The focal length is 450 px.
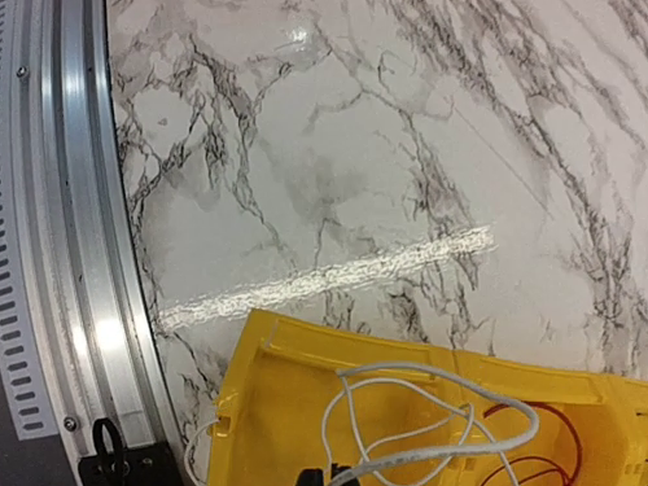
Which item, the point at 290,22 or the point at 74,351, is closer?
the point at 74,351

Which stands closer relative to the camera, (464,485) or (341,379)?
(464,485)

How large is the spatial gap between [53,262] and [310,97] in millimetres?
213

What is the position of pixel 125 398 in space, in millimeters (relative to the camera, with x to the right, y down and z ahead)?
(-130, 101, 261)

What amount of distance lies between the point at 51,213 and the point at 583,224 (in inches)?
15.55

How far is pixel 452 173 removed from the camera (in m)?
0.303

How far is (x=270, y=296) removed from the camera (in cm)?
27.7

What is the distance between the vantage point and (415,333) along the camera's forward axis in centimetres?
28.1

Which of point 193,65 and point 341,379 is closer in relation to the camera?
point 341,379

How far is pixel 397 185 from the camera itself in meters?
0.298

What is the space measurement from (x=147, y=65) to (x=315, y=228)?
0.581ft

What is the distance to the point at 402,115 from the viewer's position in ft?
1.008

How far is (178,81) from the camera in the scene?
29.8cm

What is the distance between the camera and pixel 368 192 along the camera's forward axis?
29.5 cm

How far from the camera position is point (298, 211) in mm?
288

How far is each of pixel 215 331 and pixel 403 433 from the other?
13.5 centimetres

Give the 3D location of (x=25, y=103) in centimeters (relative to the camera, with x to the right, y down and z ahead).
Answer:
(-23.6, -11.3, 28.8)
